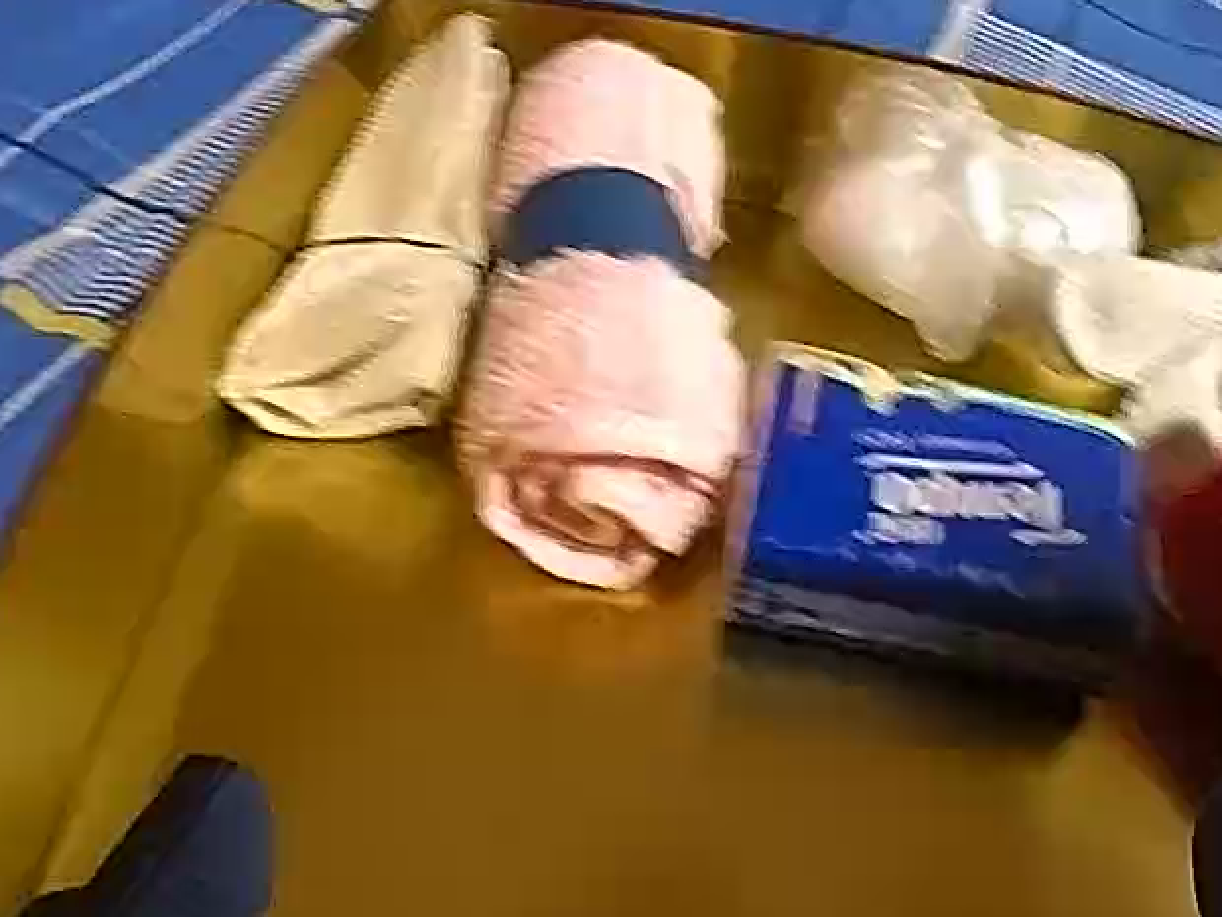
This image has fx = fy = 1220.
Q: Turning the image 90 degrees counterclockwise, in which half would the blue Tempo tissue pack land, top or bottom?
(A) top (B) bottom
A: A
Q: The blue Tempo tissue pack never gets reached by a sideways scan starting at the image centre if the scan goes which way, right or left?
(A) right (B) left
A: B
